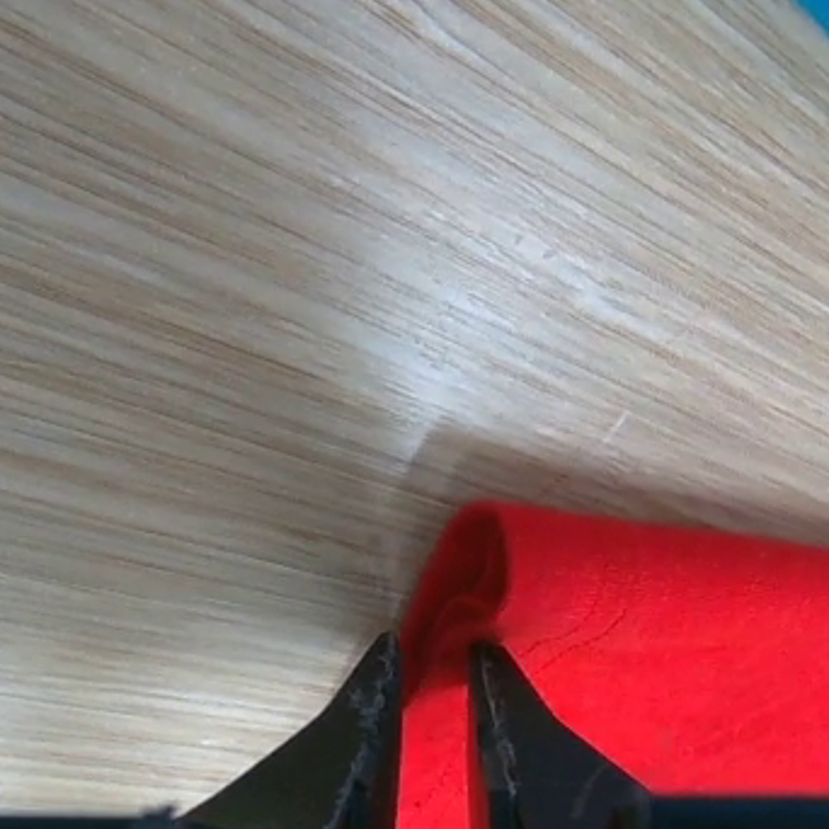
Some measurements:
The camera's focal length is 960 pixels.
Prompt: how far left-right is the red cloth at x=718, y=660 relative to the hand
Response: right: 5.2 centimetres

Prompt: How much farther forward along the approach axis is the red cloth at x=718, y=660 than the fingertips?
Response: about 1.5 centimetres

